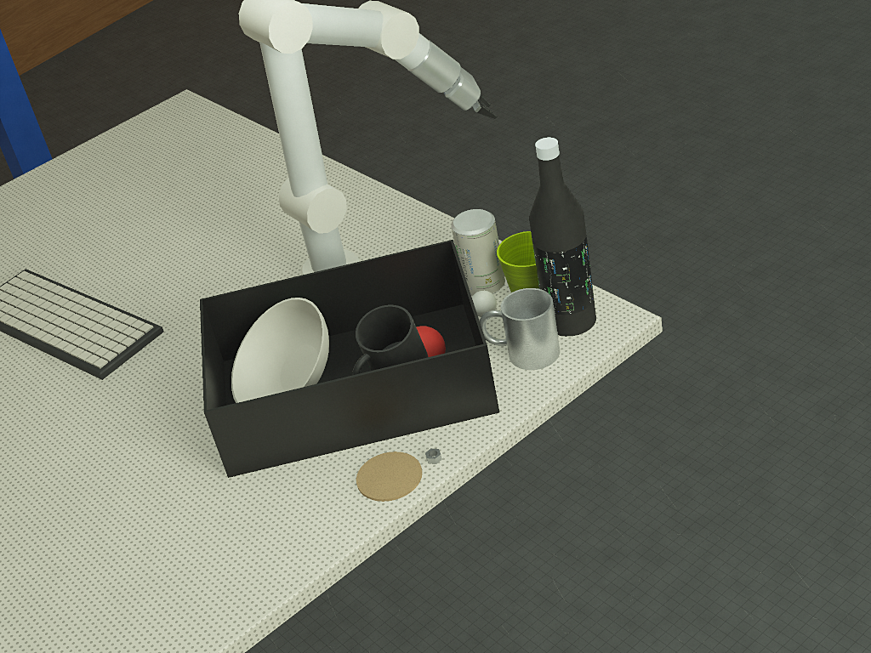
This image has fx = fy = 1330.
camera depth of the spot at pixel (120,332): 2.09 m.
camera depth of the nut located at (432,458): 1.75 m.
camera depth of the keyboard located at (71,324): 2.13 m.
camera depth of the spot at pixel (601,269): 3.37 m.
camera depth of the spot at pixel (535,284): 1.94 m.
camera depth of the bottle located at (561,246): 1.82 m.
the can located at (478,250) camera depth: 1.97 m.
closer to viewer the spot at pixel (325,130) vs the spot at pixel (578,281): The spot at pixel (578,281).
